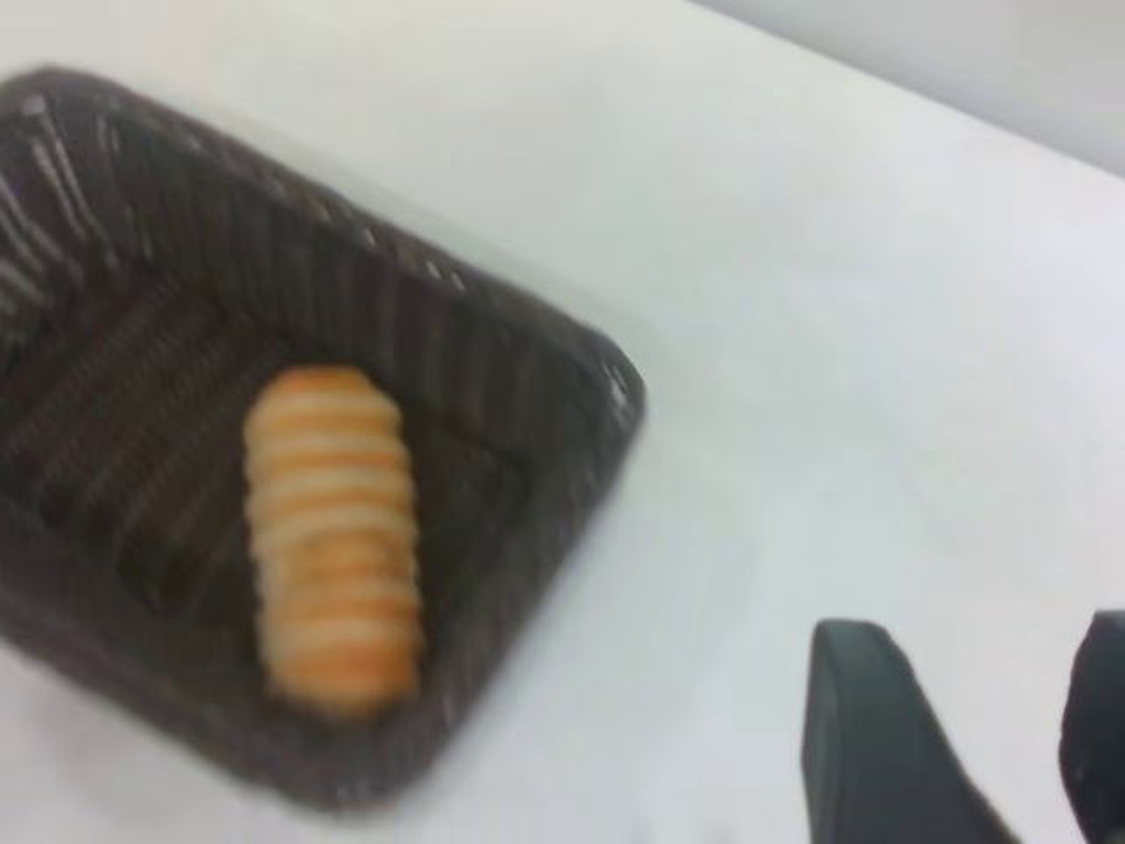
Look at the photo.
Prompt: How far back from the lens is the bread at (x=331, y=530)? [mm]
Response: Approx. 395 millimeters

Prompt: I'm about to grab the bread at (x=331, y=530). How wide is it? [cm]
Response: Approx. 6.3 centimeters

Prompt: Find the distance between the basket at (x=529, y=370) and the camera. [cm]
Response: Approx. 41.2 centimeters

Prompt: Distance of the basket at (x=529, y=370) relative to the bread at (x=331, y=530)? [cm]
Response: Approx. 9.6 centimeters

